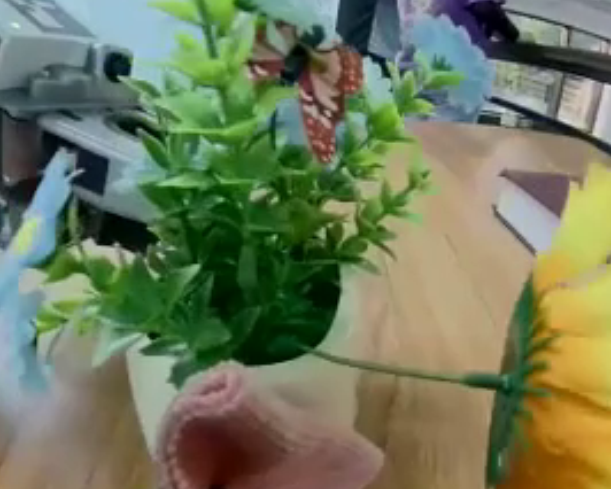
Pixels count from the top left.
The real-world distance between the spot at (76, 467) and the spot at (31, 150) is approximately 168 millimetres.
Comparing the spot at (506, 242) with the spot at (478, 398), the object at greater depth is the spot at (506, 242).
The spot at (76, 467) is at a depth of 120 millimetres.
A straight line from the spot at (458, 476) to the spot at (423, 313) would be 115 millimetres long.
